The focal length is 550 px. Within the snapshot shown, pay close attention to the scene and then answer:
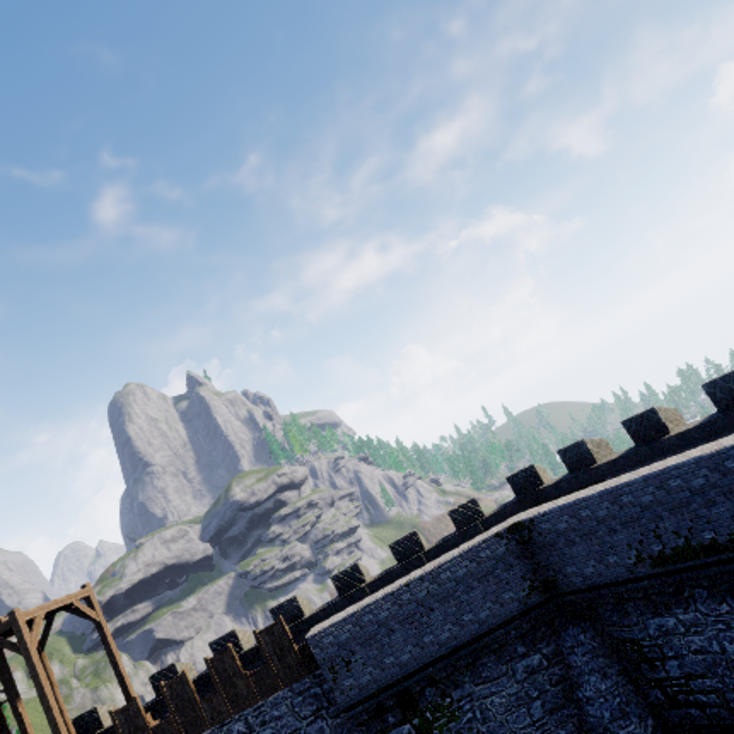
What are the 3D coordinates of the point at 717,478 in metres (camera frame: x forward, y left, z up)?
(13.24, -8.71, -2.73)

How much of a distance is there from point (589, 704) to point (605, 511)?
6349 mm

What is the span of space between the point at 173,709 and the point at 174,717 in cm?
28

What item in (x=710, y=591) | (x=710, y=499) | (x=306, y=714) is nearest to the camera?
(x=710, y=499)

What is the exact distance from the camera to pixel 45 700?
19.0 metres

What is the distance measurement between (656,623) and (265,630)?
503 inches

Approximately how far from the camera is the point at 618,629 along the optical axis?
55.3 feet

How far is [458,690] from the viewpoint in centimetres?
1820

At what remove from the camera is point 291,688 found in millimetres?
19016

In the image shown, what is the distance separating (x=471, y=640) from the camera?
58.8 ft

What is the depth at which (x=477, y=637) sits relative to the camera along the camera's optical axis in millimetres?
17892

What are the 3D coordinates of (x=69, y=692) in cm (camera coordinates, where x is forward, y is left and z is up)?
(8053, 4322, -4728)

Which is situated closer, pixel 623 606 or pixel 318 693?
pixel 623 606

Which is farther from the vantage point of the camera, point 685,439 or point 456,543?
point 456,543

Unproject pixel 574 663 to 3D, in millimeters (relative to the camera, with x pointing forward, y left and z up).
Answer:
(17085, -6644, -9368)

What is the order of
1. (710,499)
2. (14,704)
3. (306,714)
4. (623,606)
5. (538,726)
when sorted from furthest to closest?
(14,704)
(306,714)
(538,726)
(623,606)
(710,499)

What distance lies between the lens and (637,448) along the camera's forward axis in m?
18.8

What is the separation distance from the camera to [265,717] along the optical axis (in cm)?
1900

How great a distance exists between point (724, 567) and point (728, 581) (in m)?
0.74

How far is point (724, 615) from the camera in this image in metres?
14.4

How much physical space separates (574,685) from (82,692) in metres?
87.1

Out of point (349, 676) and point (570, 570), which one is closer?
point (570, 570)

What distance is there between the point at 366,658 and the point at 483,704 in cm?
419
